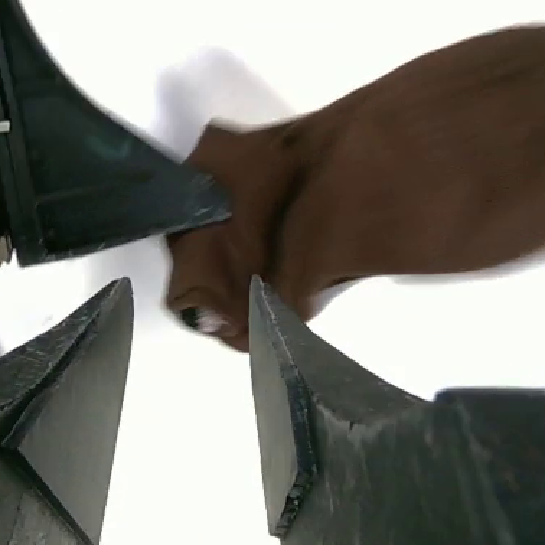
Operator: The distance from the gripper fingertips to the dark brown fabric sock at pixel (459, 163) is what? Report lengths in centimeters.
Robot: My estimate: 10.8 cm.
